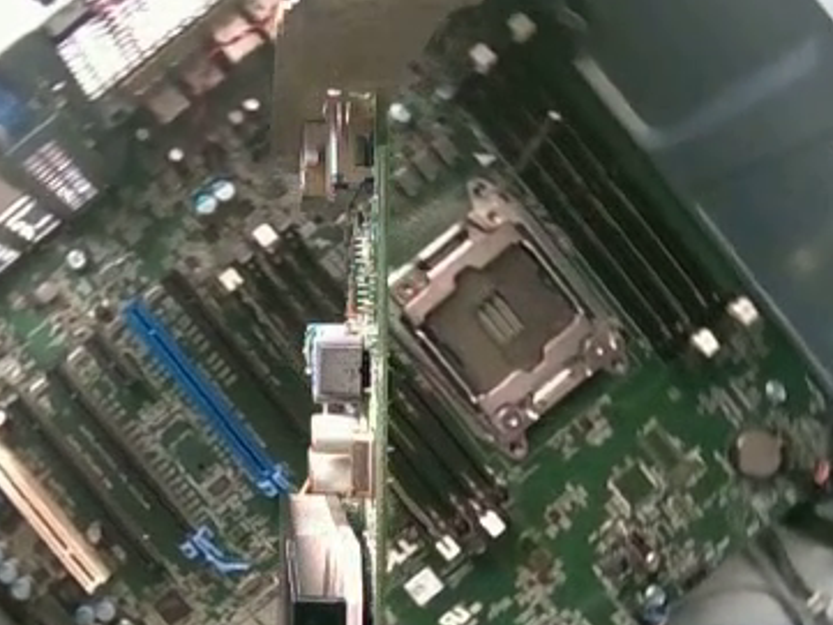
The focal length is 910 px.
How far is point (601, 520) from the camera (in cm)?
38.3
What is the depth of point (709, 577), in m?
0.393
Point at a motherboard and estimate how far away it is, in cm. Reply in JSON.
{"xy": [603, 420], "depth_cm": 38.2}
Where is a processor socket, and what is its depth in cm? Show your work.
Location: (511, 330)
Edge pixels: (430, 244), (574, 391)
Apparent size = sqrt((574 - 430)**2 + (391 - 244)**2) = 206 px
Physical size ~ 8.5 cm
Depth = focal length * physical size / apparent size = 910 * 8.5 / 206 = 37.5 cm
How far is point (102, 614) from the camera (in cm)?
37.1
